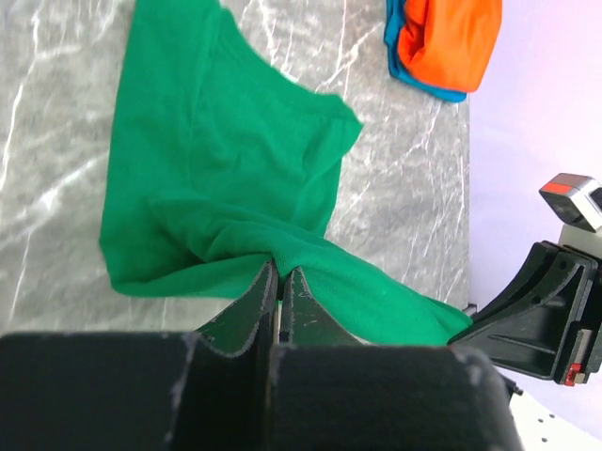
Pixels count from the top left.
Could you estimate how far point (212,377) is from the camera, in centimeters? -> approx. 4.4 cm
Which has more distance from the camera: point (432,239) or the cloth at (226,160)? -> point (432,239)
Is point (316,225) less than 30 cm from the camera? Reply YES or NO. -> NO
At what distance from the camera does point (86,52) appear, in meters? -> approx. 0.257 m
